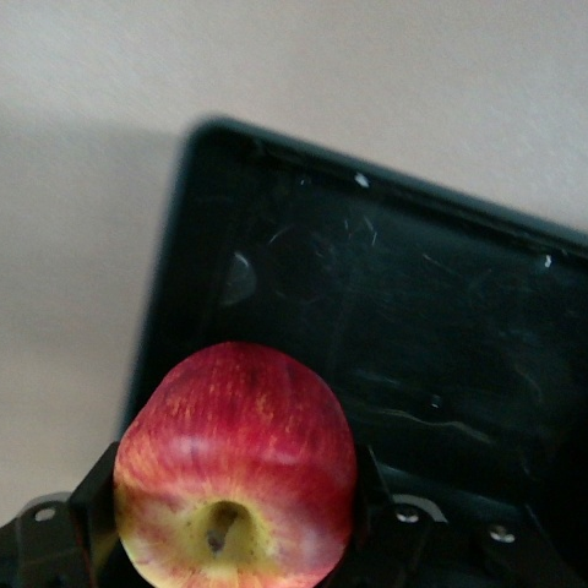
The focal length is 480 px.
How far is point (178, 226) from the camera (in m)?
0.18
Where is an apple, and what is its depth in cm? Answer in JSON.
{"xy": [234, 472], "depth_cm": 11.7}
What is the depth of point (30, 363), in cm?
32.3
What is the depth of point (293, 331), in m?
0.29
